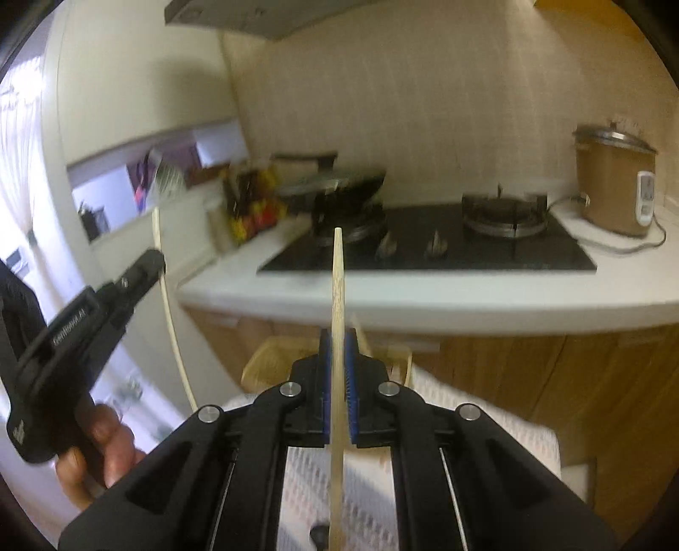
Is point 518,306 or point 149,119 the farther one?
point 149,119

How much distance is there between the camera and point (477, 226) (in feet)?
1.693

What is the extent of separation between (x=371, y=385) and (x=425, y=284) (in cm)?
34.4

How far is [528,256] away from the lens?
379 mm

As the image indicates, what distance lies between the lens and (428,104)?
2.196ft

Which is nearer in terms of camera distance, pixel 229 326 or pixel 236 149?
pixel 229 326

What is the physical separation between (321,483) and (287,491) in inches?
1.92

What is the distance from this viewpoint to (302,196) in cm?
57.2

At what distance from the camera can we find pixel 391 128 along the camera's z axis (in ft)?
2.514

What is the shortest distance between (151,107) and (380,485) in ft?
3.669

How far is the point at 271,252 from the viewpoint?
0.730m

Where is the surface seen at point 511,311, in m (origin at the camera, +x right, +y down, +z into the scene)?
(0.241, 0.050, 0.304)

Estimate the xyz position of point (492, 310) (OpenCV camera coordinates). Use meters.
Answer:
(0.214, 0.048, 0.317)

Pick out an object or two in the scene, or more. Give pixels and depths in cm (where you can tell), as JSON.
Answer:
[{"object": "rice cooker", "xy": [613, 187]}, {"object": "striped cloth", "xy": [525, 436], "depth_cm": 22.1}, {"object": "tan slotted utensil basket", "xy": [265, 360], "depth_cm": 31.1}, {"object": "gas hob", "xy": [429, 250], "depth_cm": 47.2}, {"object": "white counter", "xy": [425, 293], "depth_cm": 38.2}, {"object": "black spoon", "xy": [318, 532]}]

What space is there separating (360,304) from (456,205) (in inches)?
19.48

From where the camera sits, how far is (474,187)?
0.755 metres

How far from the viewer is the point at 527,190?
26.33 inches
